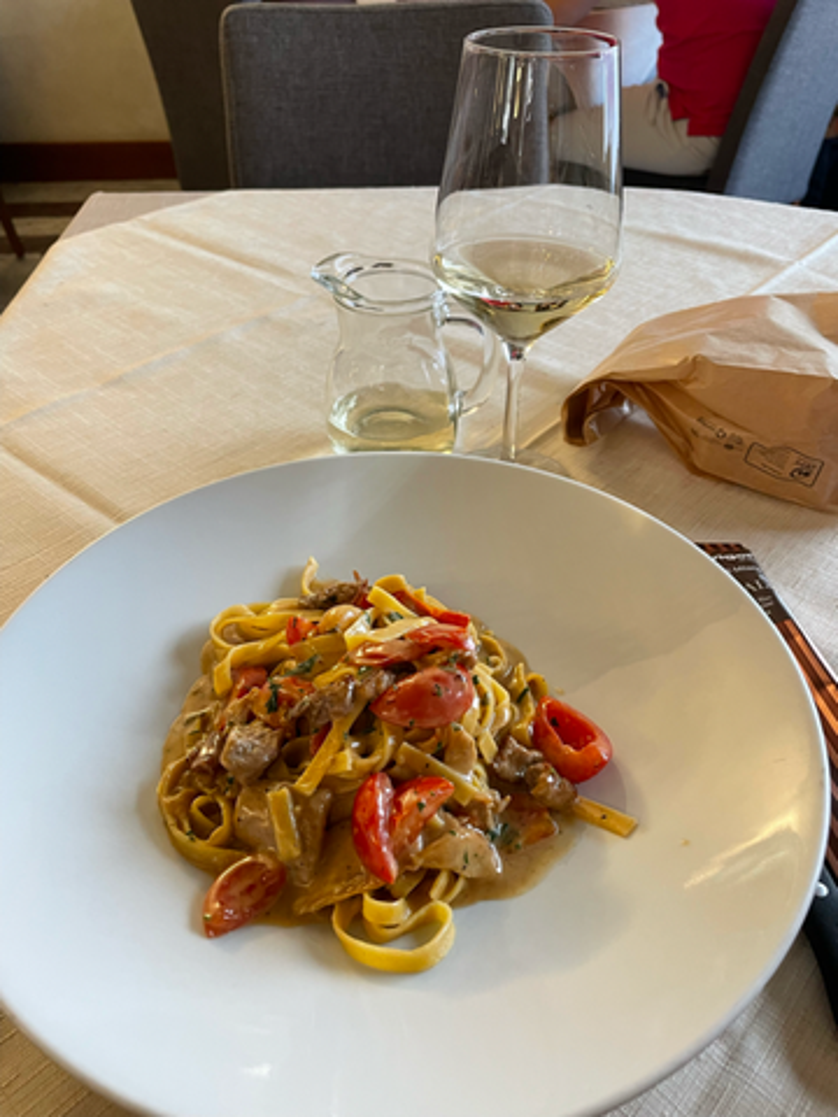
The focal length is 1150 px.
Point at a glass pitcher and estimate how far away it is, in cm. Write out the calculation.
Position in the image: (396, 357)
Edge pixels: (368, 257), (420, 447)
Apparent size = sqrt((420 - 368)**2 + (447 - 257)**2) = 197 px
True size ~ 9.4 cm
Depth = focal length * true size / apparent size = 1150 * 9.4 / 197 = 54.9 cm
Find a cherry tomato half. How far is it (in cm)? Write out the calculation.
Position in the image: (375, 827)
Edge pixels: (371, 776), (385, 883)
Apparent size = sqrt((385 - 371)**2 + (883 - 776)**2) = 108 px
True size ~ 3.7 cm
Depth = focal length * true size / apparent size = 1150 * 3.7 / 108 = 39.4 cm
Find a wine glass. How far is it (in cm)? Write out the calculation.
Position in the image: (531, 187)
Edge pixels: (508, 457), (545, 29)
Apparent size = sqrt((545 - 508)**2 + (457 - 29)**2) = 430 px
True size ~ 18.3 cm
Depth = focal length * true size / apparent size = 1150 * 18.3 / 430 = 48.9 cm
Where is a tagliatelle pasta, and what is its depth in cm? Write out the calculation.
Position in the image: (368, 769)
Edge pixels: (164, 755), (634, 820)
Apparent size = sqrt((634 - 164)**2 + (820 - 755)**2) = 474 px
True size ~ 17.3 cm
Depth = focal length * true size / apparent size = 1150 * 17.3 / 474 = 42.0 cm
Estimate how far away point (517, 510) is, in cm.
49.3
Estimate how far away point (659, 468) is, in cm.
57.8
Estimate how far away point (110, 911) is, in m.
0.36
